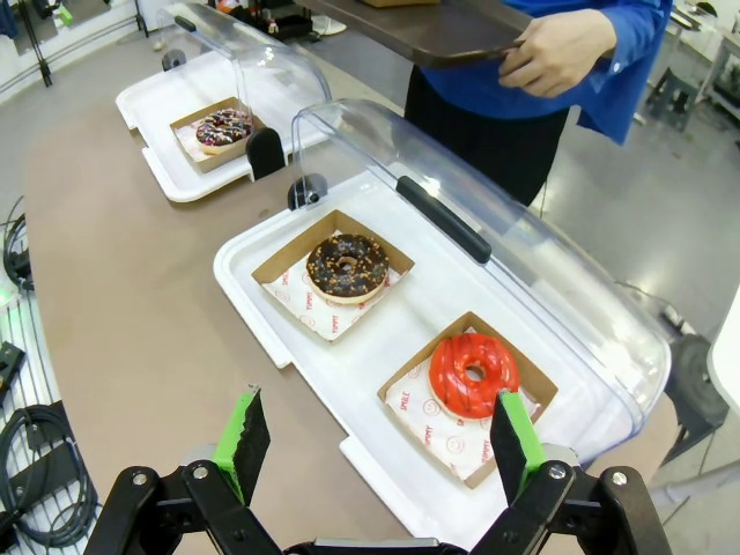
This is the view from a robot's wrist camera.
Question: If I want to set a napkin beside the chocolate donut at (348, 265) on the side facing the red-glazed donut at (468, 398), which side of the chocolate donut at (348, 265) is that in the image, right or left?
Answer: right

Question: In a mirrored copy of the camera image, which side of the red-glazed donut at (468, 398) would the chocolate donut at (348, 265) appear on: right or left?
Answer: right

